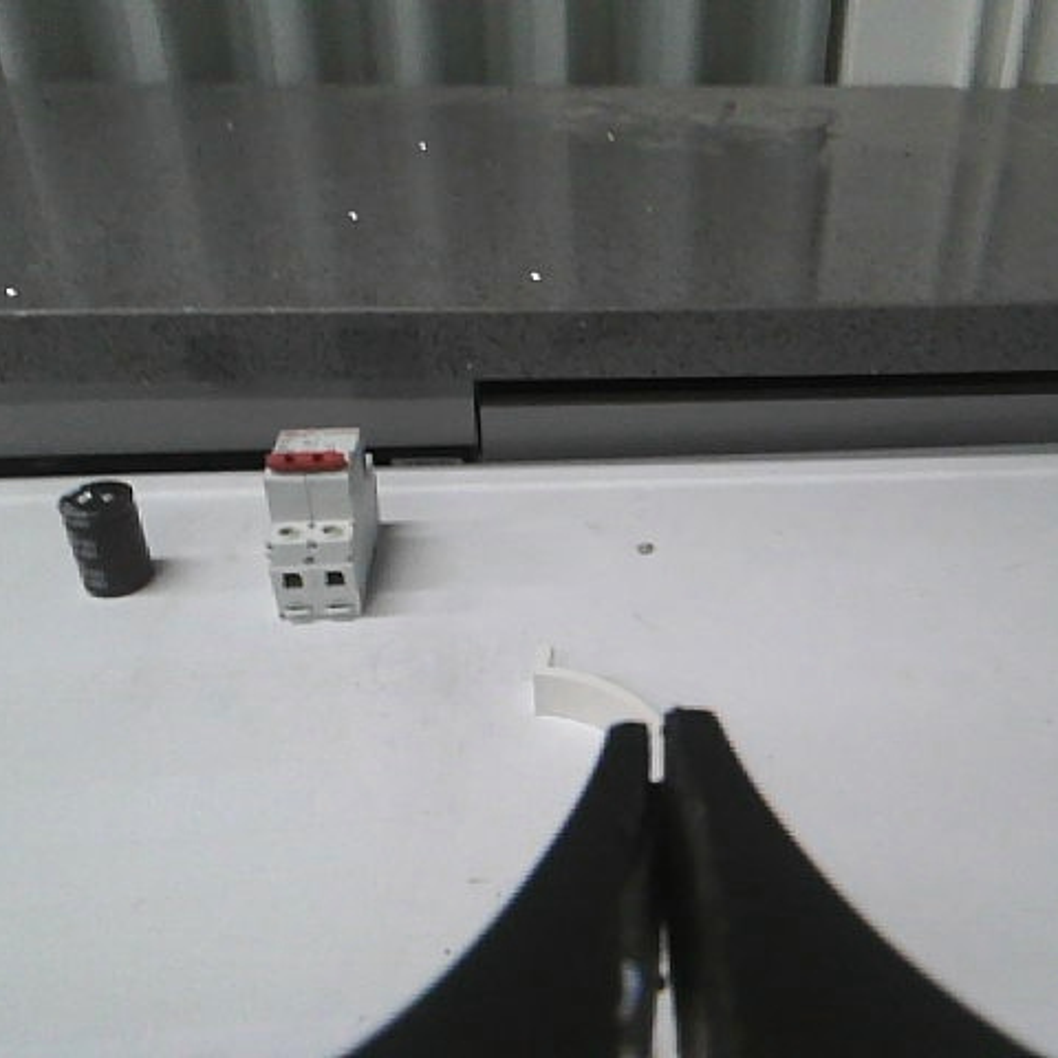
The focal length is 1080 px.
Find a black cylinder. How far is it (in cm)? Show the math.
Location: (98, 512)
Edge pixels: (90, 484), (125, 594)
Size in pixels = √((125 − 90)² + (594 − 484)²) = 115 px
Real size ≈ 5.1 cm
Distance = focal length × real size / size in pixels = 1080 × 5.1 / 115 = 47.9 cm
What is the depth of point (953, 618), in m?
0.49
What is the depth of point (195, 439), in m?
0.59
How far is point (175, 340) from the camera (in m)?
0.54
